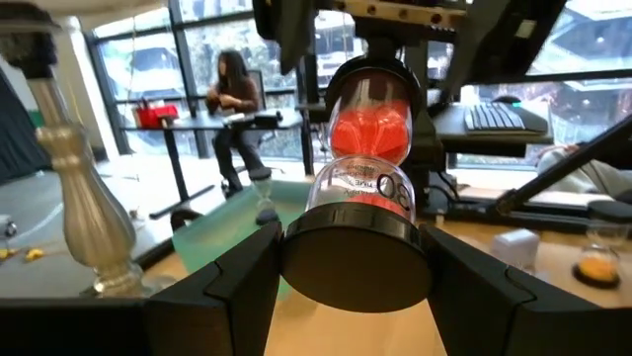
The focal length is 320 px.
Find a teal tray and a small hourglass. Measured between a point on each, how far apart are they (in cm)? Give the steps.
Teal tray: at (218, 230), depth ~ 56.5 cm
Small hourglass: at (595, 270), depth ~ 39.1 cm
Difference in the image plane ~ 52.0 cm
Depth difference = 56.5 - 39.1 = 17.4 cm
Straight-line distance = sqrt(difference in the image plane**2 + depth difference**2) = sqrt(52.0**2 + 17.4**2) = 54.8 cm
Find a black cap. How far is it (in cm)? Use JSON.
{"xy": [608, 211], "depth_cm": 36.6}
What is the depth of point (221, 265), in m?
0.073
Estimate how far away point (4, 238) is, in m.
2.587
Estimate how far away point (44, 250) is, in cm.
237.0
